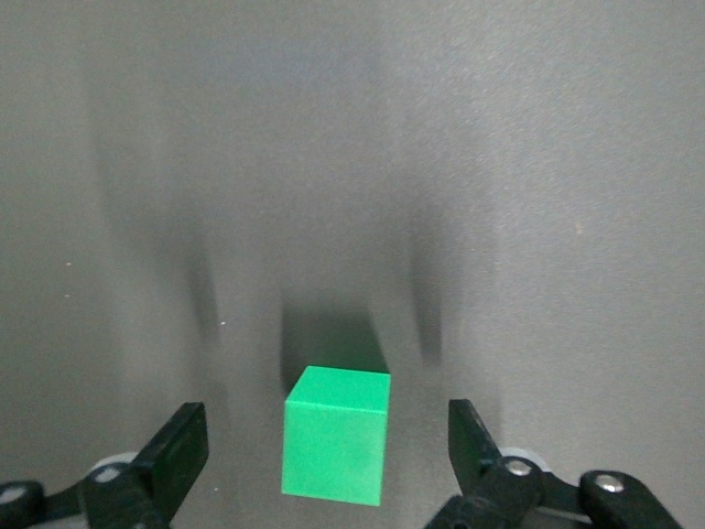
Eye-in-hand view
Question: Is the breadth of the green cube seen at [336, 408] smaller than 0.075 meters? Yes or no?
Answer: Yes.

